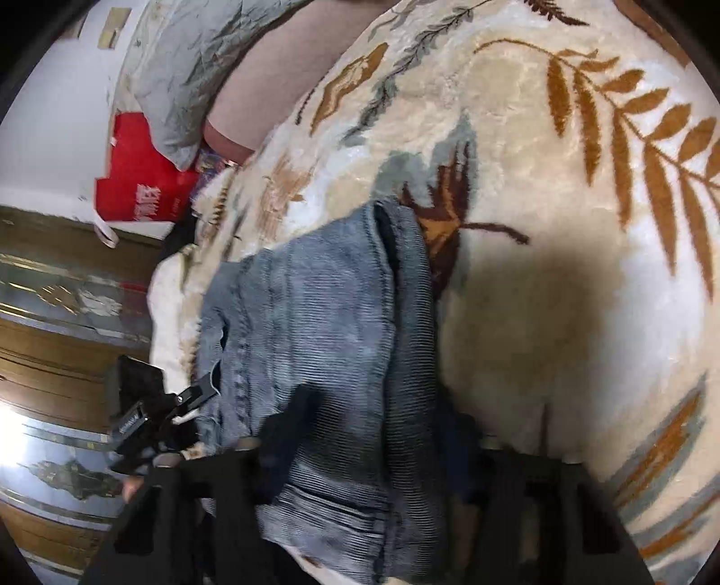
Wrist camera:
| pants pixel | (314, 341) |
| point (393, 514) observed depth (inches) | 4 |
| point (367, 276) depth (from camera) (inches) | 5 |
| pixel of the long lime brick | not in the image |
